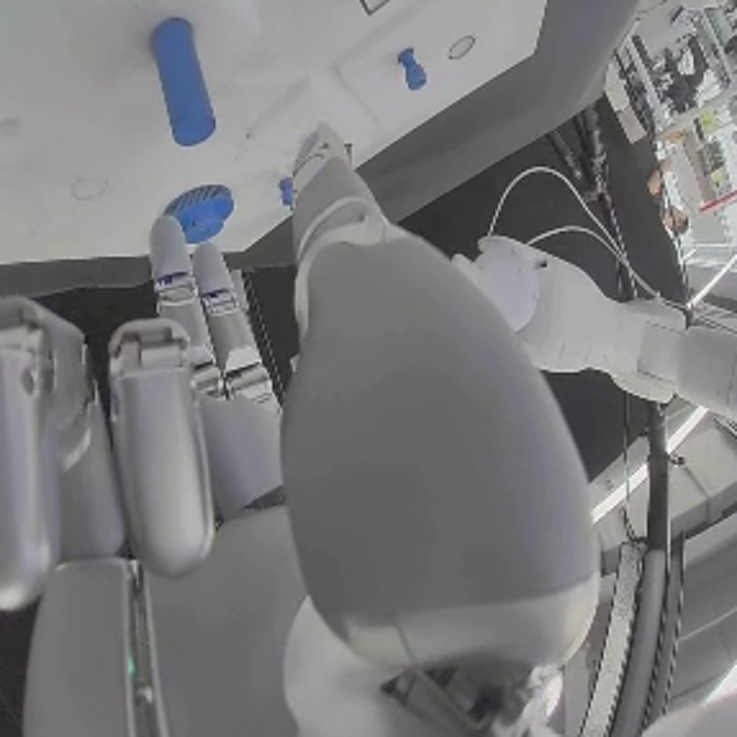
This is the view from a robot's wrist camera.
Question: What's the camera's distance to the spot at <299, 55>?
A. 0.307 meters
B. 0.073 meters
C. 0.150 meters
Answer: C

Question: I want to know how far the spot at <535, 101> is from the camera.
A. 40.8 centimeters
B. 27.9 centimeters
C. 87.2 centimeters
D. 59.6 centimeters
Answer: A

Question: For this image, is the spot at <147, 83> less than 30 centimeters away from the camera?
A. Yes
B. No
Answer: A

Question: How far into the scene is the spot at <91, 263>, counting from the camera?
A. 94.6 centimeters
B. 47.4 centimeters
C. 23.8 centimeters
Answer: C

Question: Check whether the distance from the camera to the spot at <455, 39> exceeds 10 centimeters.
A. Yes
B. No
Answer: A

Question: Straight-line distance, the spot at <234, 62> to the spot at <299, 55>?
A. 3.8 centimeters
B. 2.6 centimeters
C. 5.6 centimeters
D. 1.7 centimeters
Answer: A

